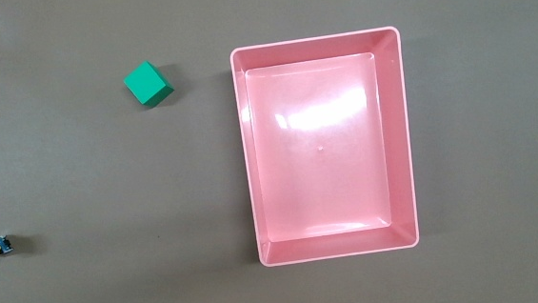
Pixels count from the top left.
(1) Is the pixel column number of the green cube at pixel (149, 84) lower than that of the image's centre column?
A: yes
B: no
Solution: A
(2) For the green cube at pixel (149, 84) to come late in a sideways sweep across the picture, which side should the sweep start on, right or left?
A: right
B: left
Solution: A
